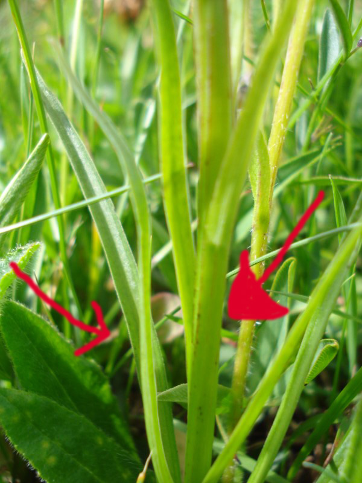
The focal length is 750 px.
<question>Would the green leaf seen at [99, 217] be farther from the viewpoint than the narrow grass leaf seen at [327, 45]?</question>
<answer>No.</answer>
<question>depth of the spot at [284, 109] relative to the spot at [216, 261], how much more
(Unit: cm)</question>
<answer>2.7 cm.</answer>
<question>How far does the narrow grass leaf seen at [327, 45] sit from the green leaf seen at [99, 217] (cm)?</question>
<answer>8.8 cm.</answer>
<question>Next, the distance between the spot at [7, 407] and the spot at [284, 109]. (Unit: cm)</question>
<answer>9.7 cm.</answer>
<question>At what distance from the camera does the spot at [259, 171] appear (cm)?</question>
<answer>18.0 cm.</answer>
